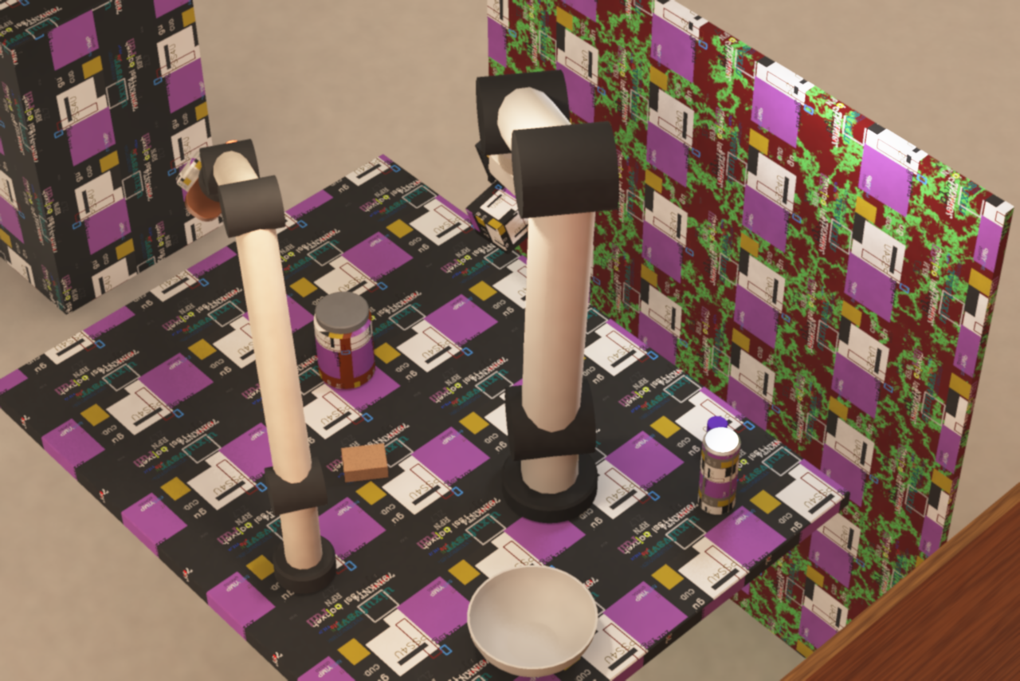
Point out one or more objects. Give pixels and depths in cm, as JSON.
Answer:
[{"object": "can", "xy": [719, 470], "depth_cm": 311.4}, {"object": "jar", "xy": [344, 340], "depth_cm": 328.6}]

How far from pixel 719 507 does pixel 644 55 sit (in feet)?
2.504

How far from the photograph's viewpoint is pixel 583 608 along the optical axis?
9.919ft

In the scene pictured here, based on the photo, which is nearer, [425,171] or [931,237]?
[931,237]

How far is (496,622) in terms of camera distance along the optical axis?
3.038 metres

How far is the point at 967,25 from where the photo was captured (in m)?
5.365

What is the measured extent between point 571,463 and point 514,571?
0.637ft

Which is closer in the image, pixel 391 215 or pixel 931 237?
pixel 931 237

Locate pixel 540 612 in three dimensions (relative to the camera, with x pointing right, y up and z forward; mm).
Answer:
(42, -373, 3055)

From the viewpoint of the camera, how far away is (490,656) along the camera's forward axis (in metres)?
2.935

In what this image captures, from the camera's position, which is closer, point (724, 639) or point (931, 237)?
point (931, 237)

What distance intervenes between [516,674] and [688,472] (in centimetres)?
46.3

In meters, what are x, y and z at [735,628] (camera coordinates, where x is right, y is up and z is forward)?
(0.413, -0.529, 4.091)

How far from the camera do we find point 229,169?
2.939 metres

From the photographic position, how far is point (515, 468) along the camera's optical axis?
3205 mm

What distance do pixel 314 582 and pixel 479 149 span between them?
66.5 cm

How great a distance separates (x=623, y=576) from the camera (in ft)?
10.195

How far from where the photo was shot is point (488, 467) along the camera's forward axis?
3.253 m
